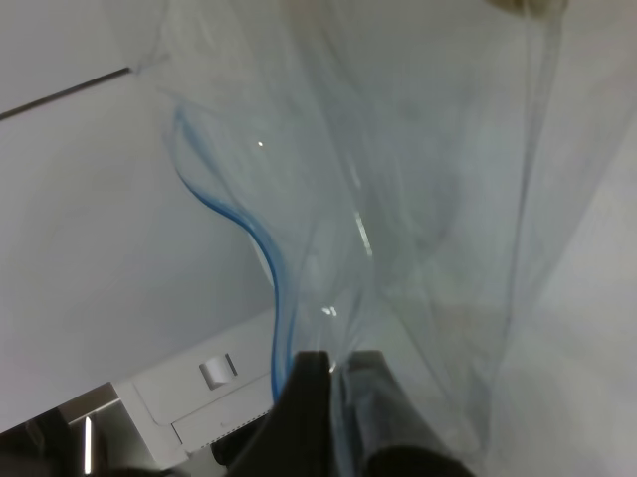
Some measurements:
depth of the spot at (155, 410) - 0.747m
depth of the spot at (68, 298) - 0.564m
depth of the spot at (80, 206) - 0.522m
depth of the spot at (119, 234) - 0.545m
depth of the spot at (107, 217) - 0.533m
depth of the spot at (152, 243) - 0.560m
